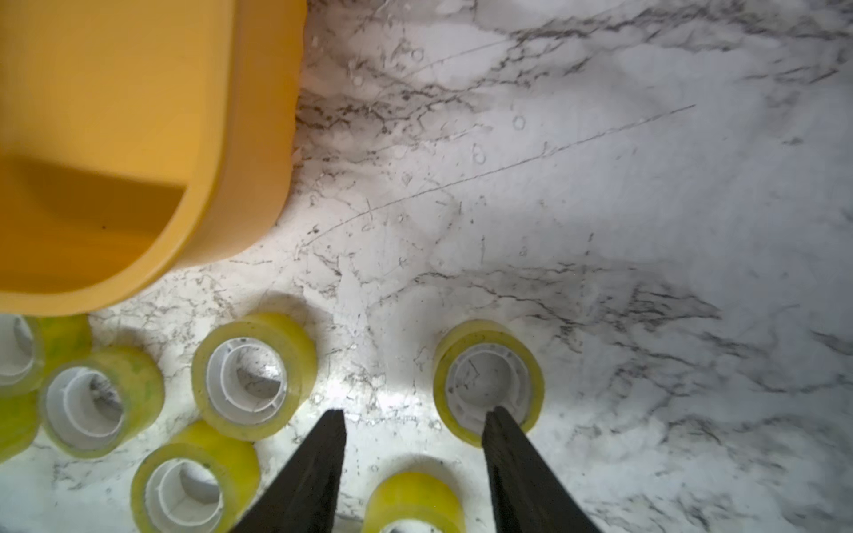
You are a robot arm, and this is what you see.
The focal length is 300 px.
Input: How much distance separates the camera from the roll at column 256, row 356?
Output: 145 mm
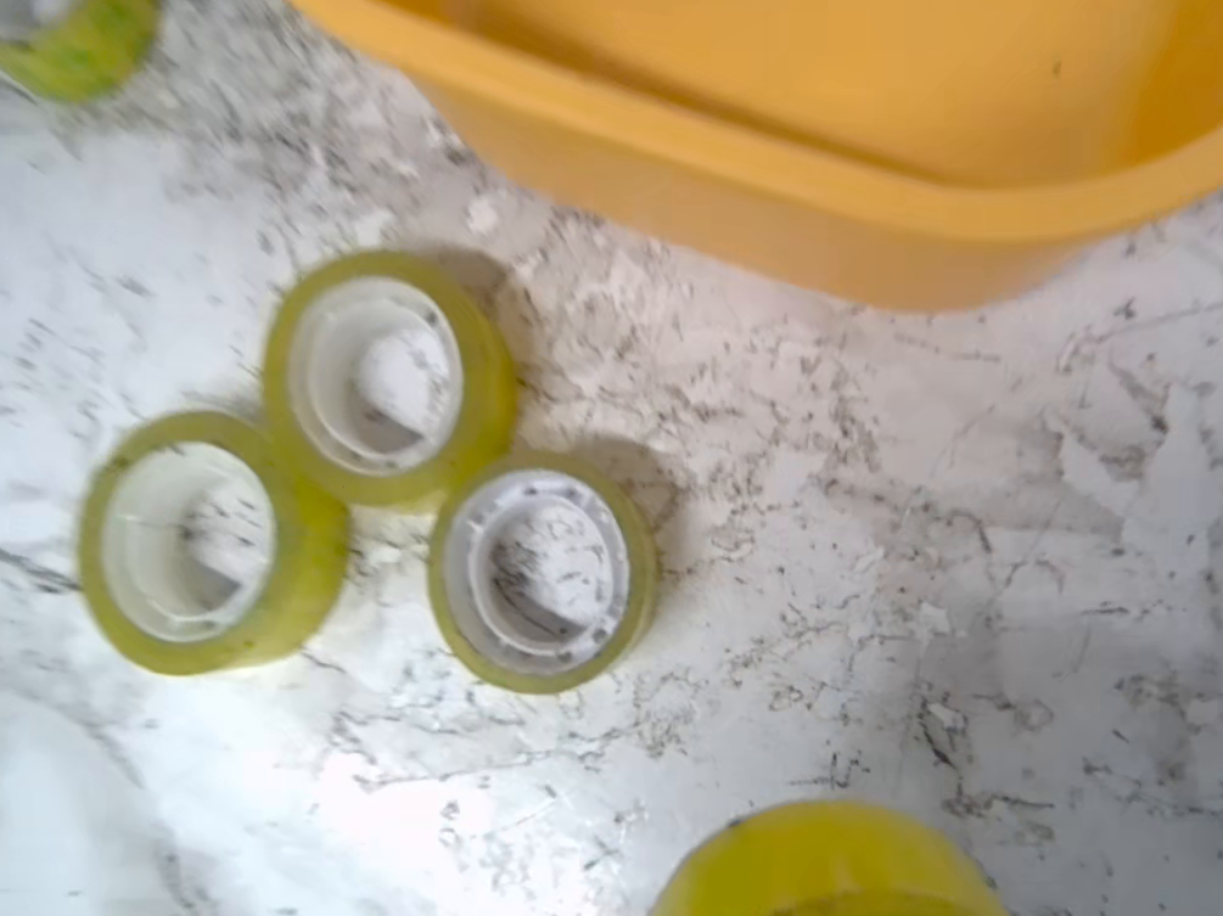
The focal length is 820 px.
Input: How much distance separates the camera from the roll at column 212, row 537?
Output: 179 mm
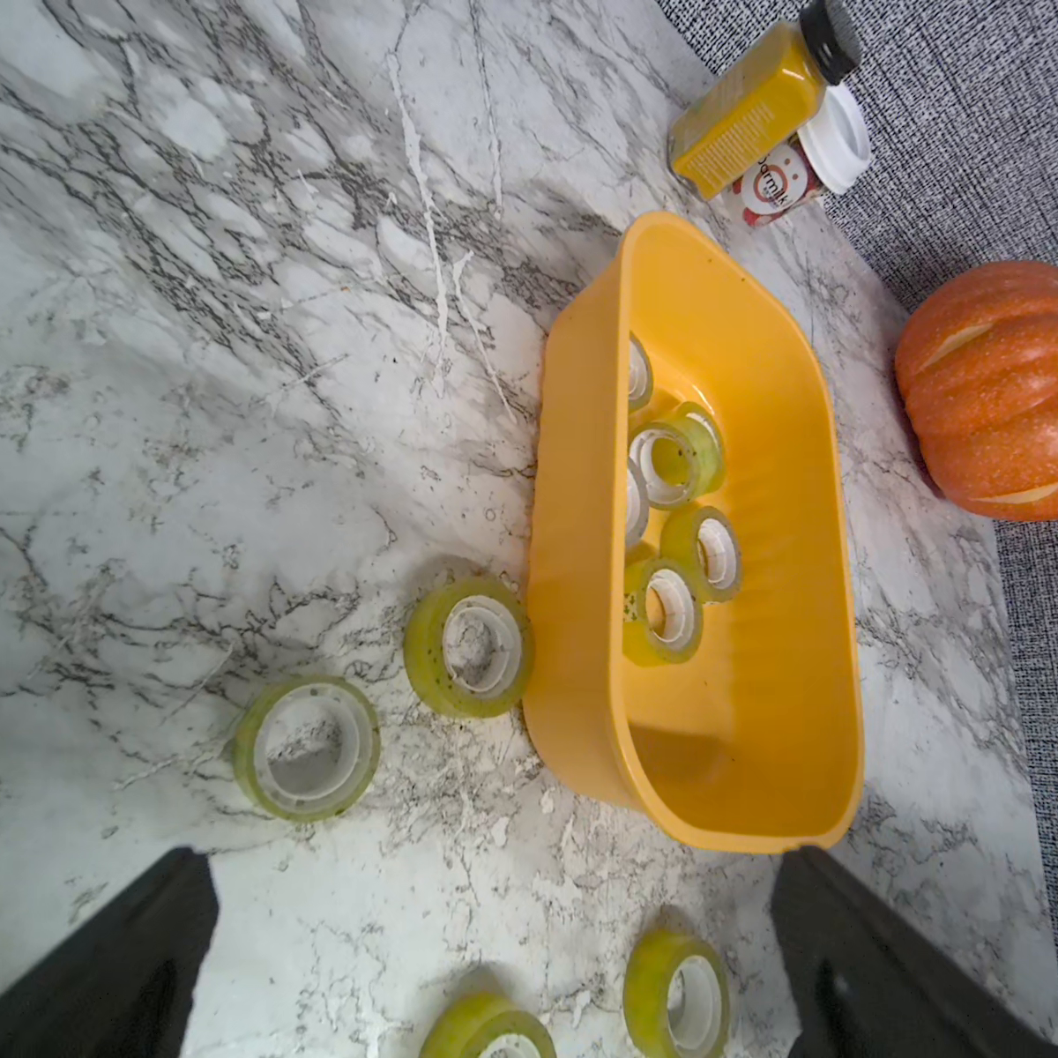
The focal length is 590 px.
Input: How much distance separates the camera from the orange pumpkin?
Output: 454 mm
